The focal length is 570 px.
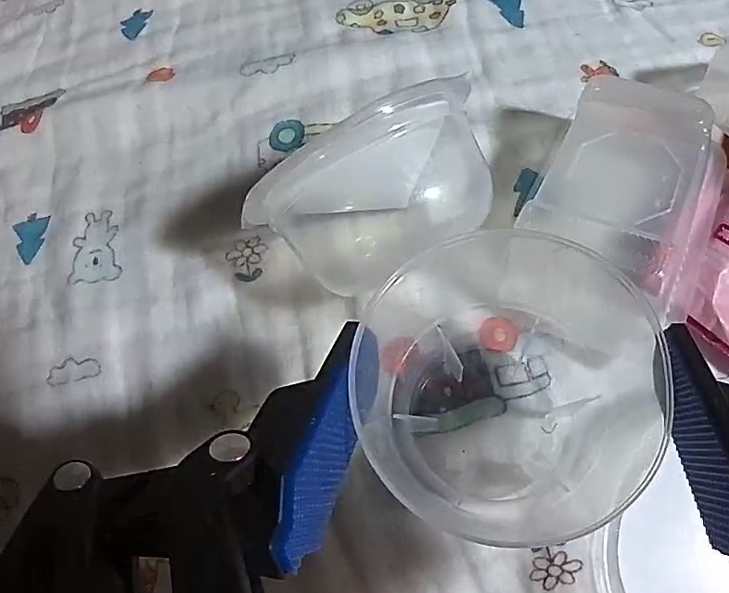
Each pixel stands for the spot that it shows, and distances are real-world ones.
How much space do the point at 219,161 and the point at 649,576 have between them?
184 mm

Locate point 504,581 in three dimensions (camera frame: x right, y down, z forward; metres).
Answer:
(0.031, 0.076, 0.134)

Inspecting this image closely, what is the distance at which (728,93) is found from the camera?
170 millimetres

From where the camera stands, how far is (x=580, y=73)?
0.647 ft

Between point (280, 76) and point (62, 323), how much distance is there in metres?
0.118

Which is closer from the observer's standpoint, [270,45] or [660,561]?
[660,561]

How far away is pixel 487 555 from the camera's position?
0.137m

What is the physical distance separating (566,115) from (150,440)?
0.176m

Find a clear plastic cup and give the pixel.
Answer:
(512,391)

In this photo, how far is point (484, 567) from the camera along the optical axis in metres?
0.136

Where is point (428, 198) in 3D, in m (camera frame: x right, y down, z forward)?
(0.016, -0.025, 0.146)

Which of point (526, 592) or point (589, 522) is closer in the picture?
point (589, 522)

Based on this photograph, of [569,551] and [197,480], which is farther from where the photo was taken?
[569,551]

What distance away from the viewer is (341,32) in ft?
0.693

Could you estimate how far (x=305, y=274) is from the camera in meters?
0.171

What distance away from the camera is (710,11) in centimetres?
21.1

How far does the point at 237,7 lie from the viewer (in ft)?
0.722

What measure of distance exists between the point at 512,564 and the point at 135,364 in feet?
0.387

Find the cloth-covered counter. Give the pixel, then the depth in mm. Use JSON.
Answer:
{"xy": [344, 34], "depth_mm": 210}
